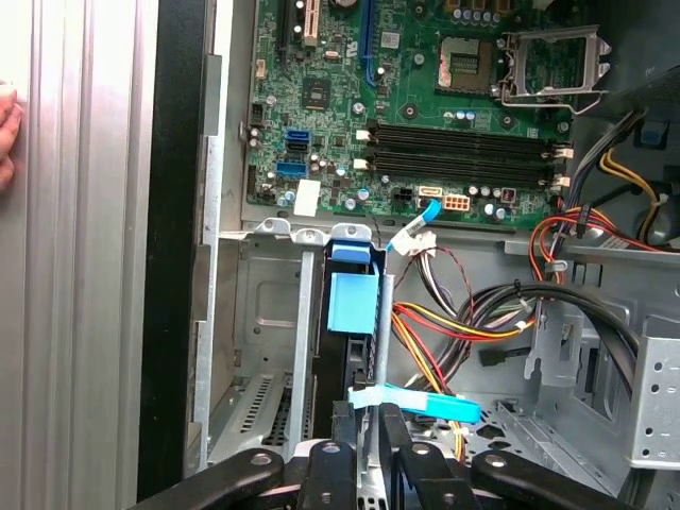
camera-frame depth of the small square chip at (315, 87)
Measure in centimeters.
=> It's about 31.6 cm away.
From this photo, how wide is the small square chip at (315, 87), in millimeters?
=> It's about 21 mm across.
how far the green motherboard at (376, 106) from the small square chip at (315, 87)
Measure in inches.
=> Roughly 1.9 in in a straight line.
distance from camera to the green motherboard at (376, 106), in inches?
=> Estimated at 12.5 in.
